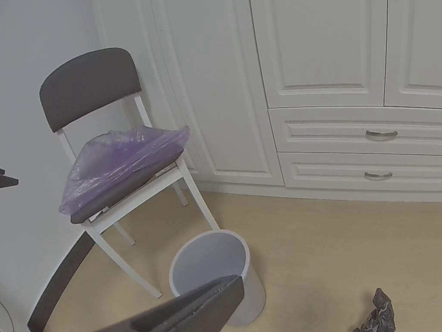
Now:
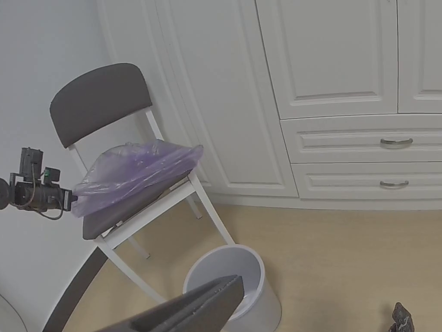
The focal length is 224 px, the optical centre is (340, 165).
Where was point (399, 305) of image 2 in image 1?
[379, 291]
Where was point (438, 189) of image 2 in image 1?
[421, 181]
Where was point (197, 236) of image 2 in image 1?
[183, 222]
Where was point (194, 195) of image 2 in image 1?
[181, 181]
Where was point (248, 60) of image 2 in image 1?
[239, 48]
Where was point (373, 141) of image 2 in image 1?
[358, 132]
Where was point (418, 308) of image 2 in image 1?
[398, 295]
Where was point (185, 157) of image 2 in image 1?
[172, 140]
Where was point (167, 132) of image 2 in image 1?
[155, 117]
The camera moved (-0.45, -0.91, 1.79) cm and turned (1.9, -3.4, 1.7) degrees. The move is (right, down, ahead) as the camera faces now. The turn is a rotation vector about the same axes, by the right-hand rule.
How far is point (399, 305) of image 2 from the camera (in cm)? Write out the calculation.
In image 1: (379, 291)
Lens distortion: too large to triangulate
Depth by eye ≈ 47.7 cm
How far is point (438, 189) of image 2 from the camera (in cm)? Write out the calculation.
In image 1: (421, 181)
Lens distortion: too large to triangulate
Depth by eye ≈ 84.4 cm
